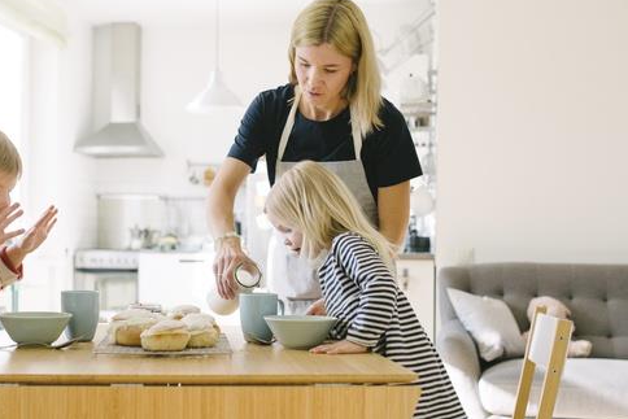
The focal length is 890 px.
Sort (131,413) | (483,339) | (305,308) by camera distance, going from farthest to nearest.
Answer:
(483,339) > (305,308) > (131,413)

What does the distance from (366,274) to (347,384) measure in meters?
0.34

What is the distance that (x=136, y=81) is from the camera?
728cm

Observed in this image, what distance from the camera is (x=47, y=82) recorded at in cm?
657

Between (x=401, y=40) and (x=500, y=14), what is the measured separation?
148 cm

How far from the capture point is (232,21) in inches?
287

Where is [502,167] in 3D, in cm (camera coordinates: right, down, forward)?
(93, -20, 447)

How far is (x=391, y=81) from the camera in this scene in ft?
22.5

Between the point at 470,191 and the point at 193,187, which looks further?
the point at 193,187

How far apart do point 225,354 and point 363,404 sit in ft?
0.93

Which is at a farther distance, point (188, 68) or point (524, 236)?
point (188, 68)

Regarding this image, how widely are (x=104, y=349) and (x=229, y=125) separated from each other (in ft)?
19.6

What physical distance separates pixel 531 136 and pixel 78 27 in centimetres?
401

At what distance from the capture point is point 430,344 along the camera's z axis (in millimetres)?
1689

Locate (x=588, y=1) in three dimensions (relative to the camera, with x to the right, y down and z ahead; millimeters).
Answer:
(1325, -1005, 4436)

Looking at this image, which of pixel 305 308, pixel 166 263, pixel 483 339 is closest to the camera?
pixel 305 308

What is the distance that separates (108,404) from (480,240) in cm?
339

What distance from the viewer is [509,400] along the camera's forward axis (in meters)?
3.38

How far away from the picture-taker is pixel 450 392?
1.70 metres

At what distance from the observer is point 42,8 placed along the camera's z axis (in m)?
6.16

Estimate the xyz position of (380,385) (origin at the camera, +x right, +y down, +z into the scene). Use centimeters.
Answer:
(10, 26, 132)

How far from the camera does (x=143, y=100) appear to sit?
7414 millimetres

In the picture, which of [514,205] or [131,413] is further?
[514,205]
